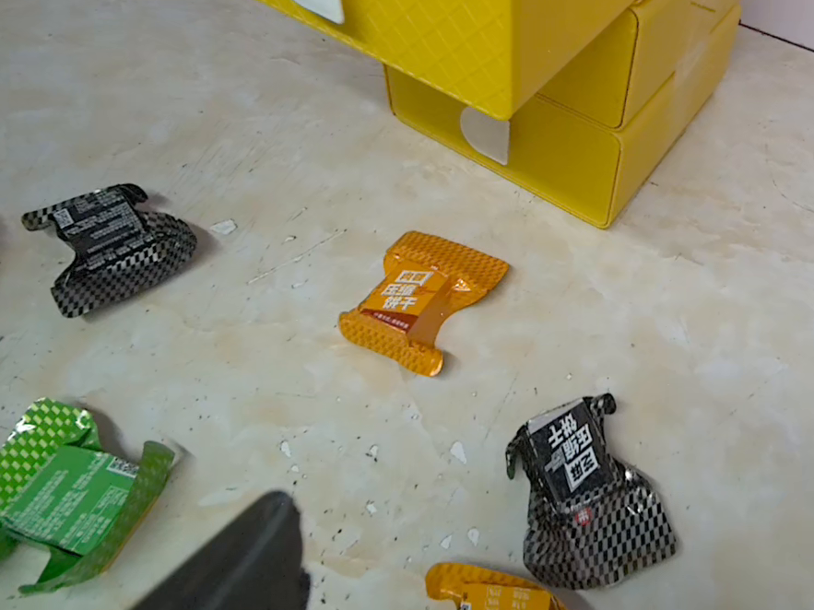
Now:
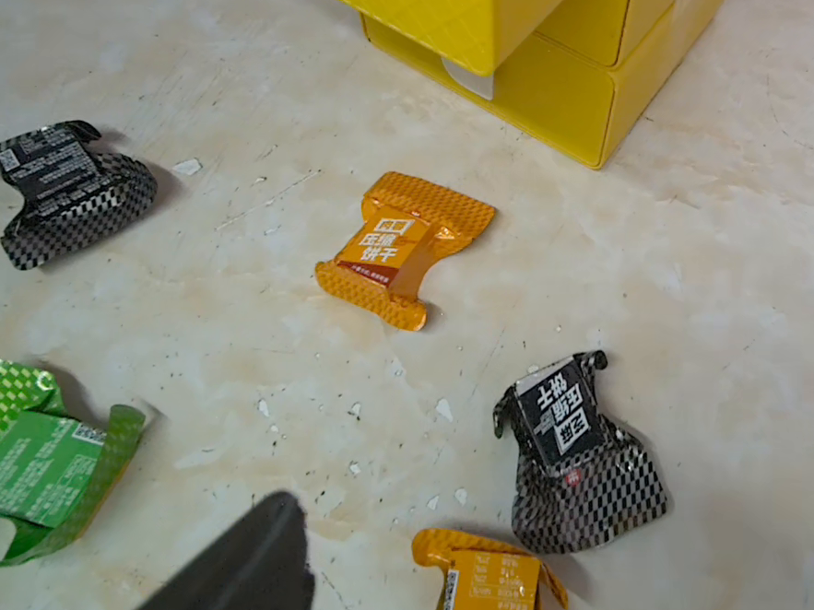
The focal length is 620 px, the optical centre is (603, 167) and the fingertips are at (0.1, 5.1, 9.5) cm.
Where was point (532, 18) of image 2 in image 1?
[546, 70]
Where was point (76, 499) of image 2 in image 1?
[106, 529]
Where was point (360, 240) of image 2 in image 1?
[382, 290]
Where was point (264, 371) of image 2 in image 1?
[287, 414]
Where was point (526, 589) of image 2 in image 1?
out of view
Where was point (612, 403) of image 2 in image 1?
[621, 447]
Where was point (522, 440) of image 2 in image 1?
[533, 479]
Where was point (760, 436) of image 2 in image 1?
[767, 481]
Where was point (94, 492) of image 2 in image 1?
[123, 524]
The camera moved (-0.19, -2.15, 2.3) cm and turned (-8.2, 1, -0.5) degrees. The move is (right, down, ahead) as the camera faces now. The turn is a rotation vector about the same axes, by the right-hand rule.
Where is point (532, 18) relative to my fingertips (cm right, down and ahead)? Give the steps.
In image 1: (546, 70)
Lens distortion: small
With the camera's turn undone = (546, 70) rotated by (8.2, -1, 0.5) degrees = (534, -24)
Parallax in y = -24 - 18 = -42 px
Pixels from centre = -24 - 167 = -191 px
Depth = (focal length * move down - pixels from centre * move ahead) / parallax = (620 * (-2.15) - (-191) * 2.3) / (-42) = (-1333 - (-439.3)) / (-42) = -893.7 / (-42) = 21.3 cm
Right of the camera: about -2.4 cm
Down from the camera: about -4.7 cm
From the fingertips = (right, down, depth) - fingertips = (-2.4, -4.7, 21.3) - (0.1, 5.1, 9.5) = (-2.5, -9.8, 11.8) cm
Is that point where the fingertips would close? no
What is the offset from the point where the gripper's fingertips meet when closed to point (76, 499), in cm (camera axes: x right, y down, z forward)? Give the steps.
In image 1: (106, 529)
Lens distortion: small
With the camera's turn undone = (106, 529) rotated by (8.2, -1, 0.5) degrees = (120, 418)
Parallax in y = 418 - 499 = -81 px
Pixels from centre = 418 - 167 = 251 px
Depth = (focal length * move down - pixels from centre * move ahead) / parallax = (620 * (-2.15) - 251 * 2.3) / (-81) = (-1333 - 577.3) / (-81) = -1910.3 / (-81) = 23.6 cm
Right of the camera: about -20.1 cm
Down from the camera: about 11.8 cm
From the fingertips = (right, down, depth) - fingertips = (-20.1, 11.8, 23.6) - (0.1, 5.1, 9.5) = (-20.2, 6.7, 14.1) cm
Is that point where the fingertips would close? no
